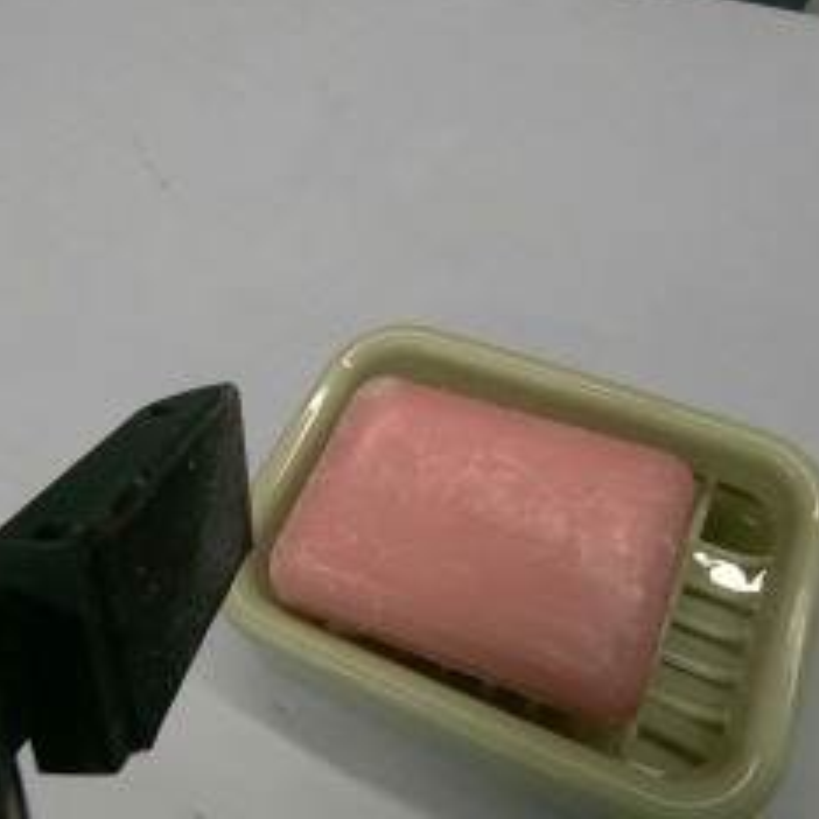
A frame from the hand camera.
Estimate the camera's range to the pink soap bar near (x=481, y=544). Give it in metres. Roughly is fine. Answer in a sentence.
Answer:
The distance between the lens and the pink soap bar near (x=481, y=544) is 0.15 m.
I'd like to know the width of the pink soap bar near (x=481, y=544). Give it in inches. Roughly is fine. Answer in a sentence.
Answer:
Width-wise, the pink soap bar near (x=481, y=544) comes in at 2 in.
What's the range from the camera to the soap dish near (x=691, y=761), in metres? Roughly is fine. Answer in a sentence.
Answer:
The soap dish near (x=691, y=761) is at a depth of 0.14 m.
